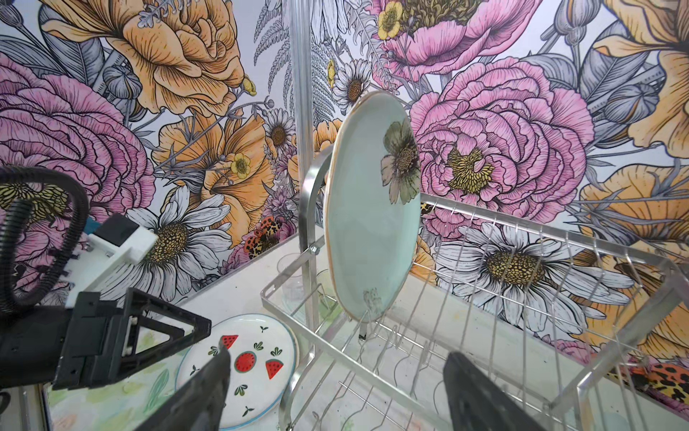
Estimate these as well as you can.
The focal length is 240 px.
lateral correction for the white plate at (x=371, y=211):
Right
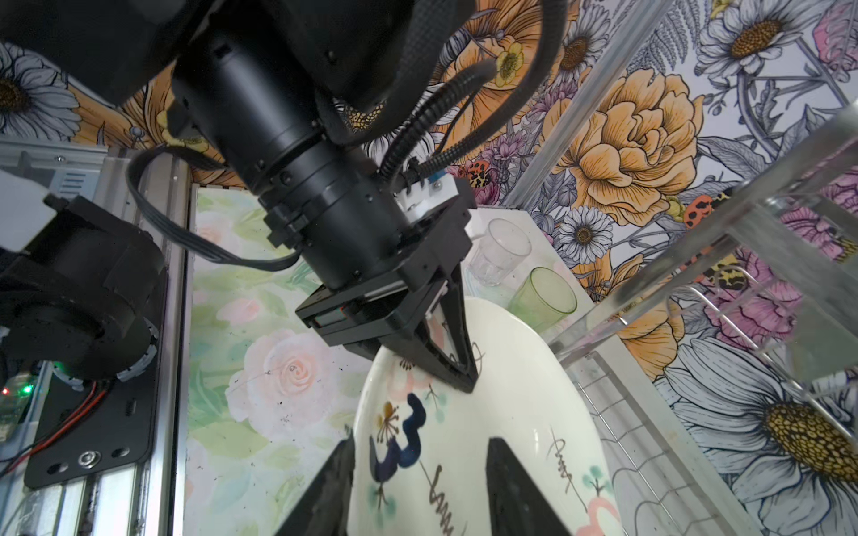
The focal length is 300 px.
lateral correction for the white plate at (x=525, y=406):
Right
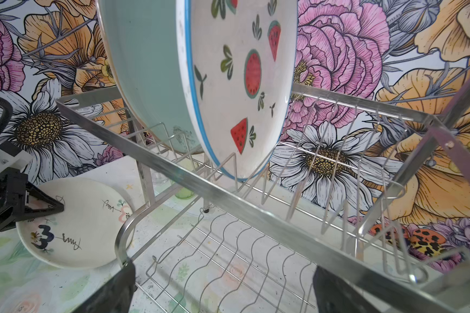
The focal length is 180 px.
lateral correction for the white watermelon-print plate at (x=236, y=36):
Right
